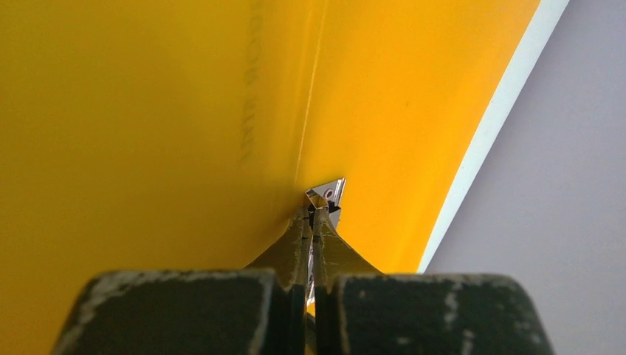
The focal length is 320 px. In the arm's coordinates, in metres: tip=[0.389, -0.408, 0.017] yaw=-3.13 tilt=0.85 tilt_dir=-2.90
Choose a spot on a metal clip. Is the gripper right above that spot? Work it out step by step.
Metal clip: at (329, 192)
Spot straight below the gripper: (304, 213)
Offset right in the picture ≈ 0.017 m
Offset up in the picture ≈ 0.002 m
Picture right, in the arm's axes = (cos(yaw), sin(yaw)) = (cos(-3.13), sin(-3.13)) = (-1.000, -0.012)
Picture up, in the arm's axes = (-sin(yaw), cos(yaw)) = (0.012, -1.000)
Move = offset right × picture right + offset up × picture up = 0.017 × (-1.000, -0.012) + 0.002 × (0.012, -1.000) = (-0.017, -0.002) m
Target = tip + move = (0.389, -0.408) + (-0.017, -0.002) = (0.372, -0.410) m
Length of the move = √((-0.017)² + (-0.002)²) = 0.017 m
Lined up (within 0.02 m)? 0.017 < 0.02, so yes
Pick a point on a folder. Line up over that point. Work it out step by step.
Folder: at (148, 111)
Spot straight below the gripper: (304, 213)
Offset right in the picture ≈ -0.049 m
Offset up in the picture ≈ 0.072 m
Picture right, in the arm's axes = (cos(yaw), sin(yaw)) = (cos(-3.13), sin(-3.13)) = (-1.000, -0.012)
Picture up, in the arm's axes = (-sin(yaw), cos(yaw)) = (0.012, -1.000)
Move = offset right × picture right + offset up × picture up = -0.049 × (-1.000, -0.012) + 0.072 × (0.012, -1.000) = (0.050, -0.071) m
Target = tip + move = (0.389, -0.408) + (0.050, -0.071) = (0.439, -0.479) m
Length of the move = √(0.050² + (-0.071)²) = 0.087 m
Lined up to begin with (within 0.02 m)? 0.087 ≥ 0.02, so no
